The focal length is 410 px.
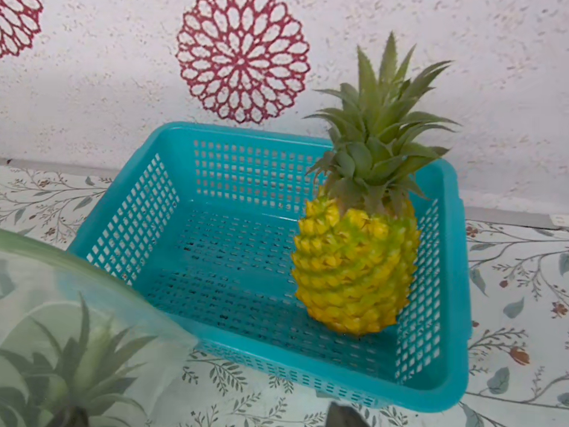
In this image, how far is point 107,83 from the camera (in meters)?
0.547

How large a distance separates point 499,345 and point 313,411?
19.4 centimetres

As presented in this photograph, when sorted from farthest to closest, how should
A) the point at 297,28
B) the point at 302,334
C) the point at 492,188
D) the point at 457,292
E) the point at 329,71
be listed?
the point at 492,188, the point at 329,71, the point at 297,28, the point at 302,334, the point at 457,292

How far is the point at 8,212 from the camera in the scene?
0.555 m

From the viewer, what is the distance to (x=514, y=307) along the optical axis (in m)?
0.476

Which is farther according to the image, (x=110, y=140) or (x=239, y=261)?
(x=110, y=140)

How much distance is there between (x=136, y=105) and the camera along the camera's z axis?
1.863 ft

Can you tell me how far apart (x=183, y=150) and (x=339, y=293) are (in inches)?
10.86

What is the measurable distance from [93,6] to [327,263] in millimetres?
414

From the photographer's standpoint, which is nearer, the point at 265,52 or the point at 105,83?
the point at 265,52

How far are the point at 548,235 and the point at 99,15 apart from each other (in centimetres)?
60.0

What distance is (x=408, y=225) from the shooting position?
1.203ft

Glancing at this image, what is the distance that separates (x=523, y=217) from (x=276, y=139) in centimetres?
32.7

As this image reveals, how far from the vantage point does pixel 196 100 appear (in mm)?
553

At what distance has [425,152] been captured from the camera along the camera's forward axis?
0.322 meters

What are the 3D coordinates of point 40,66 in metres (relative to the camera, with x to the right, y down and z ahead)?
(-0.363, -0.204, 0.538)

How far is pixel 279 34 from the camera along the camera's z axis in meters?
0.480

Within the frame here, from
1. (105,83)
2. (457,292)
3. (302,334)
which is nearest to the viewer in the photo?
(457,292)

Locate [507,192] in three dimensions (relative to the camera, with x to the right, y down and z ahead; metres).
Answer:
(0.276, -0.027, 0.586)

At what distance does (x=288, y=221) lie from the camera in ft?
1.801

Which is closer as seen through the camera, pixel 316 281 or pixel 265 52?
pixel 316 281

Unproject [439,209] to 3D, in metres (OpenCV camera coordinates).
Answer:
(0.143, -0.004, 0.426)

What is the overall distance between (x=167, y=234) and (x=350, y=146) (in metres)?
0.297
